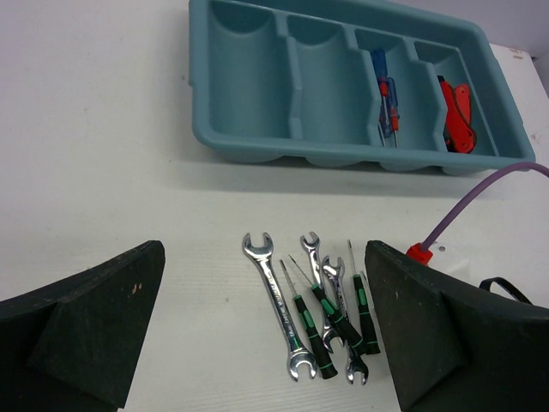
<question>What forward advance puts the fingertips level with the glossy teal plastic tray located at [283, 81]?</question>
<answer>~0.355 m</answer>
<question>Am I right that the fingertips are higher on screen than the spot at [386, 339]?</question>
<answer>yes</answer>
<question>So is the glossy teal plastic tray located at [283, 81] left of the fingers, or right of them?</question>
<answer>right</answer>
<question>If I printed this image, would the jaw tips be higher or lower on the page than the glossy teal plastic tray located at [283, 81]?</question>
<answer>lower</answer>
